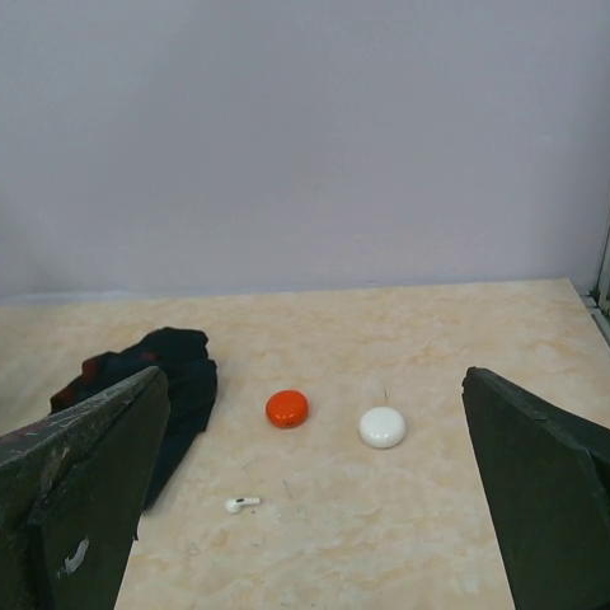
What's the fingertip-to-target distance if the target is the white earbud? No need to be exact. Reply in plain English.
Answer:
Around 374 millimetres to the white earbud.
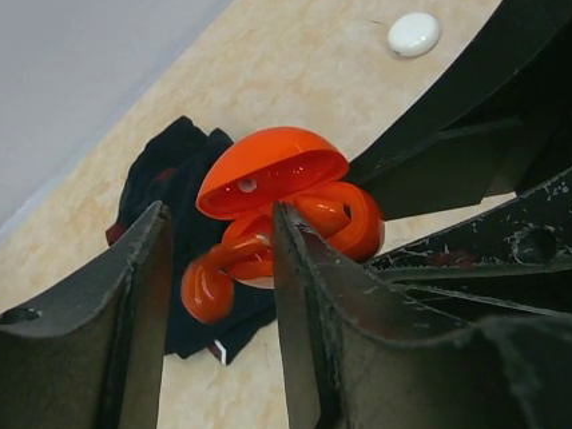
What's the fingertip-to-target distance if the target is the dark cloth at (177, 159)? No need to be exact. Reply in plain English.
Answer:
Around 388 millimetres to the dark cloth at (177, 159).
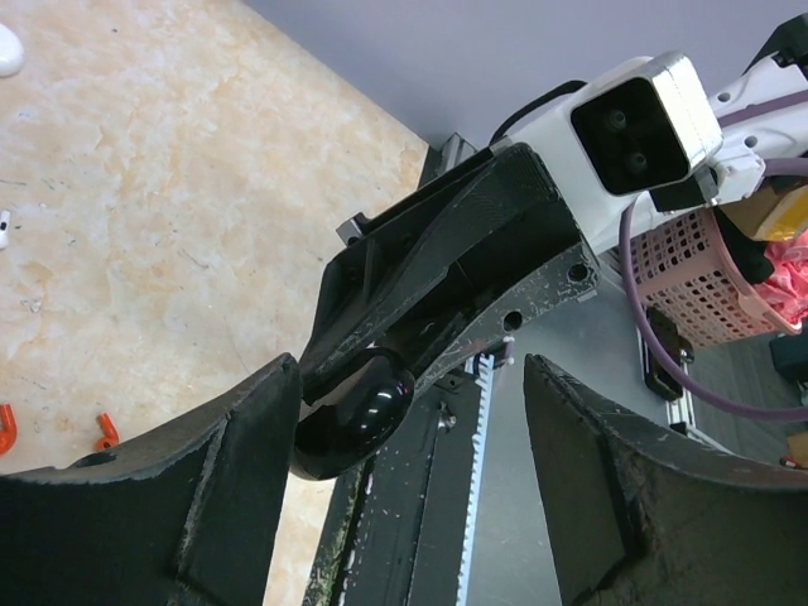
What's the fingertip-to-target distance if the target is the black earbud? No need to be exact. Reply in plain English.
Answer:
Around 18 millimetres to the black earbud.
